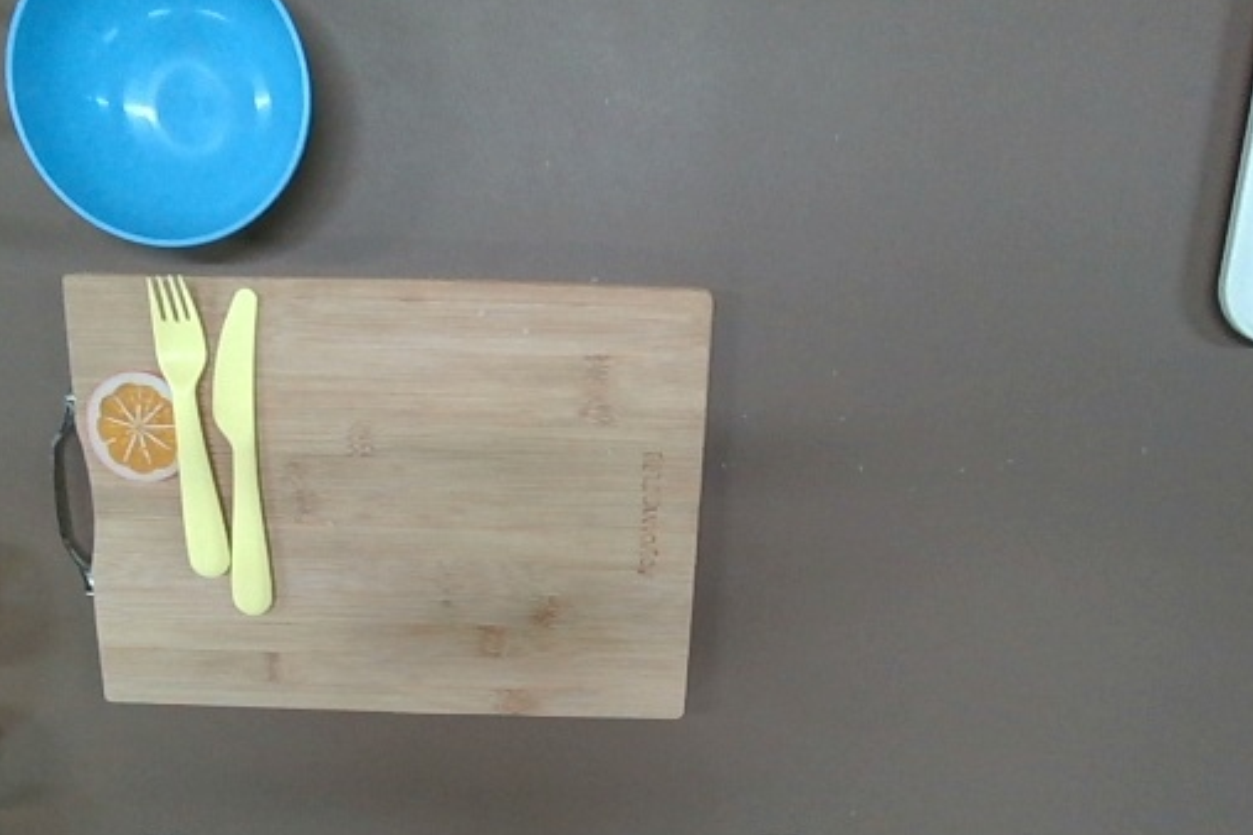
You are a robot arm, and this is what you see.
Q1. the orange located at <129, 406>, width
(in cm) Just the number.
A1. 4.5

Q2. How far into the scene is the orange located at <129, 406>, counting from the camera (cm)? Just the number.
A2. 49.3

